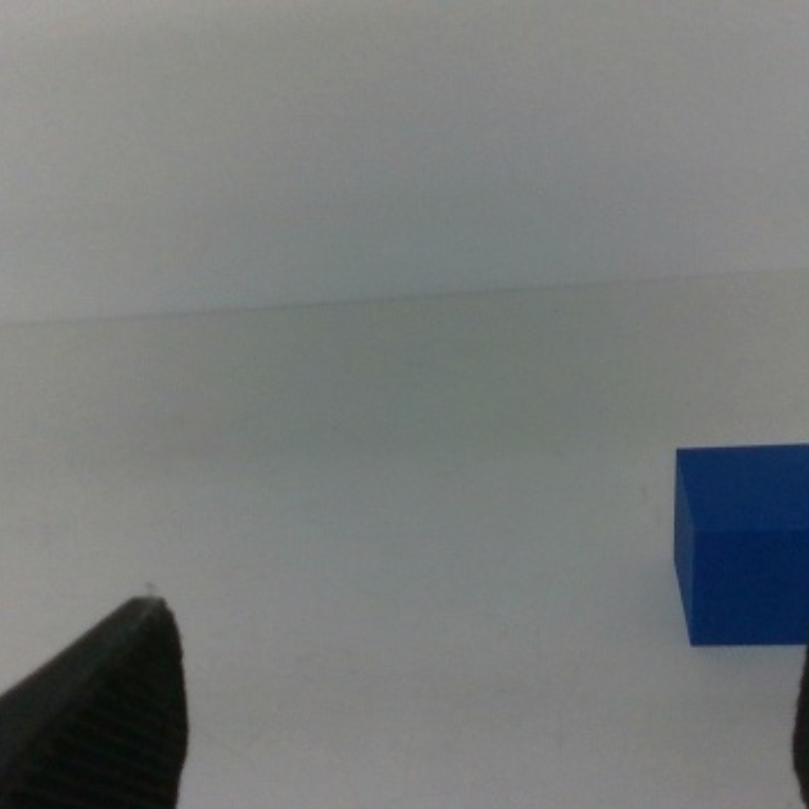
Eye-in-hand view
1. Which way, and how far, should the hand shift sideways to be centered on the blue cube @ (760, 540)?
0.097 m to the right, more or less.
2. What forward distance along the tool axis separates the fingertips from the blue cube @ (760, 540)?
Looks like 0.192 m.
